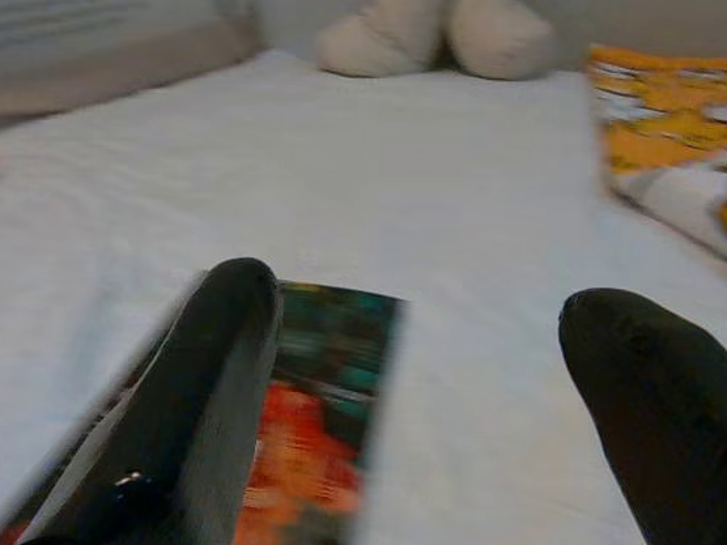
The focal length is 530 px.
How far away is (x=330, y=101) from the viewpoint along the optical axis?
33.14 inches

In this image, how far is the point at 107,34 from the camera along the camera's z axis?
0.89 metres

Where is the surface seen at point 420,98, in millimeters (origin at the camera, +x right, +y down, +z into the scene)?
(90, -274, 833)

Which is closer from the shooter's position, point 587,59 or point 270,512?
point 270,512

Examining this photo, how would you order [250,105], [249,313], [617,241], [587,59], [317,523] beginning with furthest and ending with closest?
[587,59]
[250,105]
[617,241]
[317,523]
[249,313]

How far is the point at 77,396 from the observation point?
300 millimetres

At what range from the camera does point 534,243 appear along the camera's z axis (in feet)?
1.44

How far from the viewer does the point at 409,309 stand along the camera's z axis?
36.1 centimetres

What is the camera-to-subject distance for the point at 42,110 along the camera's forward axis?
0.83 meters

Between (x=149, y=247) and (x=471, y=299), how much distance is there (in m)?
0.27

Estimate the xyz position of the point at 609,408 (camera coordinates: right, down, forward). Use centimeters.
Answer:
(4.0, 2.2, 8.6)

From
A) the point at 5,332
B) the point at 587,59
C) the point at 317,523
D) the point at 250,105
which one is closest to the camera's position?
the point at 317,523

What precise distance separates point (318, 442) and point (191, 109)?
0.71m

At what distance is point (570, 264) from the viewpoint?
16.06 inches

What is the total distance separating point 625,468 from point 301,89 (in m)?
0.91

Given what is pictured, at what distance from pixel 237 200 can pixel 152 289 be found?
164mm

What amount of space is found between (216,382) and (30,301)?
1.262 ft

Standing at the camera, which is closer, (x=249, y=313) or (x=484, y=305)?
(x=249, y=313)

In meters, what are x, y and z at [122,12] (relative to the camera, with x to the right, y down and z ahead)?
(-0.411, -0.443, 0.910)

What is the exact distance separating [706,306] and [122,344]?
0.39 metres

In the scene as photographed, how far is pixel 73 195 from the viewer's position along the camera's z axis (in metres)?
0.55

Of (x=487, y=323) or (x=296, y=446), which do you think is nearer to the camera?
(x=296, y=446)

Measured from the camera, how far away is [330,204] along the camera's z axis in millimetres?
517
